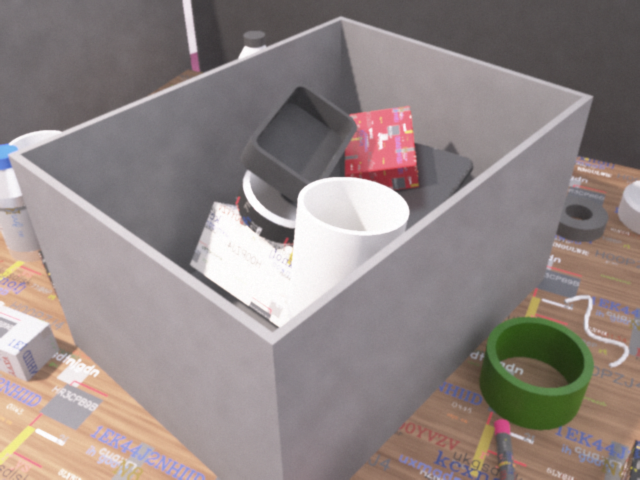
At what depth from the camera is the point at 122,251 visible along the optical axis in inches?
17.84

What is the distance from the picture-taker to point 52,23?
2.869 feet

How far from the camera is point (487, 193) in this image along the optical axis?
504 millimetres

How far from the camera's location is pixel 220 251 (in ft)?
2.17

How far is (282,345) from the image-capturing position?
0.37 meters

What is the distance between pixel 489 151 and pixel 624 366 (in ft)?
0.82

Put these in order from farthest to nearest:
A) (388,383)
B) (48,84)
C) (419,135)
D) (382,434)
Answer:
(48,84)
(419,135)
(382,434)
(388,383)

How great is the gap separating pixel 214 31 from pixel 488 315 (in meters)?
0.77

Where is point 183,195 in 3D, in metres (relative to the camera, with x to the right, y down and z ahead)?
(-0.140, -0.046, 0.678)

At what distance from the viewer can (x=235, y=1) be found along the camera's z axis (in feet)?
3.64

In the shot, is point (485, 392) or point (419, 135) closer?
point (485, 392)

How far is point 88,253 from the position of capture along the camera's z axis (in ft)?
1.65

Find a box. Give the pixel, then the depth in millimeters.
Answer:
(383, 149), 639 millimeters

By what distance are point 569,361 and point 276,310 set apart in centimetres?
27.4

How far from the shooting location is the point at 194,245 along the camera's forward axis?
722mm

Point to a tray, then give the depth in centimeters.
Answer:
[298,141], 61.7 centimeters

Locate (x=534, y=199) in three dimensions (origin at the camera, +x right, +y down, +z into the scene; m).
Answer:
(0.192, -0.036, 0.592)

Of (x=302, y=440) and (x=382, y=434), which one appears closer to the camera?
(x=302, y=440)

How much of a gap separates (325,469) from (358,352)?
10.7cm
